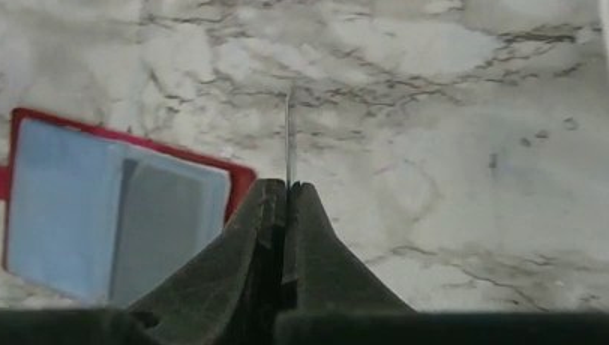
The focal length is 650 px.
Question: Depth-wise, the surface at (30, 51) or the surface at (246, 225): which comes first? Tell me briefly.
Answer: It looks like the surface at (246, 225) is nearer.

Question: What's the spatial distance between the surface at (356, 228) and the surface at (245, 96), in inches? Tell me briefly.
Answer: My estimate is 3.4 inches.

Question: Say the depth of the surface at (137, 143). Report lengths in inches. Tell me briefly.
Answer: Looks like 14.0 inches.

